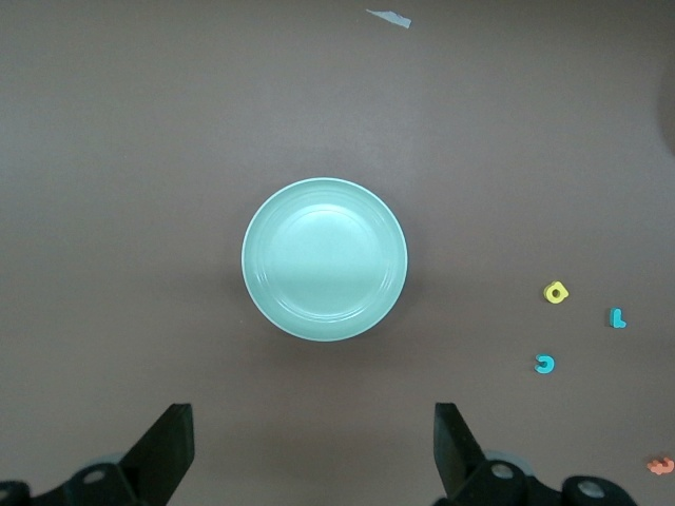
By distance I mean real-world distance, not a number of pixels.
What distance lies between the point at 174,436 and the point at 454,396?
47.0 centimetres

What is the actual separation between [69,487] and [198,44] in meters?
0.501

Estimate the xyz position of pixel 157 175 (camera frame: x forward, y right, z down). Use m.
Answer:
(0.499, -0.225, -0.101)

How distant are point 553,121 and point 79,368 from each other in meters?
0.677

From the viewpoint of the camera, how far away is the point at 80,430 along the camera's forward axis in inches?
21.25

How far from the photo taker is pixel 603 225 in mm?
511

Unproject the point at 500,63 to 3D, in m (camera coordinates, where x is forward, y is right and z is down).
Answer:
(0.486, 0.192, -0.233)

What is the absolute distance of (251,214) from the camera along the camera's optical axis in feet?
1.660

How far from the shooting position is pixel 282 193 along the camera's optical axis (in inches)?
18.92

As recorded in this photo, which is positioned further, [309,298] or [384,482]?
[384,482]

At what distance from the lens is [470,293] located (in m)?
0.521

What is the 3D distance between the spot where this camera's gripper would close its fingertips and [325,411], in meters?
0.401

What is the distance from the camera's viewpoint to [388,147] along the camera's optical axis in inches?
19.59

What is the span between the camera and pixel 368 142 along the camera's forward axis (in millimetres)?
497

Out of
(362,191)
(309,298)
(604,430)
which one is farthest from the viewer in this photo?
(604,430)

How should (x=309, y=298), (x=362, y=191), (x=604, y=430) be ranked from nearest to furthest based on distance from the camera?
(x=362, y=191), (x=309, y=298), (x=604, y=430)

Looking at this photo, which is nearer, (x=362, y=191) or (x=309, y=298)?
(x=362, y=191)

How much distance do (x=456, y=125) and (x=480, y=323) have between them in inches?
9.82

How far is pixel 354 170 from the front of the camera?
1.642 feet

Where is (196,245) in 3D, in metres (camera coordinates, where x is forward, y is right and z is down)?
(0.510, -0.180, -0.016)

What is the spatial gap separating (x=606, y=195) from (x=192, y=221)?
51.8 cm

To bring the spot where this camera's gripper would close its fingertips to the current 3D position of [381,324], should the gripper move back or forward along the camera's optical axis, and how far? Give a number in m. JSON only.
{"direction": "forward", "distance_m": 0.360}

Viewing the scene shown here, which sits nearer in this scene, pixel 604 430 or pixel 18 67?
pixel 18 67

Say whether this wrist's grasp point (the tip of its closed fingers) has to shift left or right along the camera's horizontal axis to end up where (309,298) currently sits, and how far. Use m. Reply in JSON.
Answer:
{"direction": "left", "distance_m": 0.029}

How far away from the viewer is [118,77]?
485 millimetres

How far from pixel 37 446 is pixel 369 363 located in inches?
18.02

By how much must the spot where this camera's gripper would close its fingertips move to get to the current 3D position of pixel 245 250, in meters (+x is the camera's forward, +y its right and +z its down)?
(0.322, -0.103, -0.071)
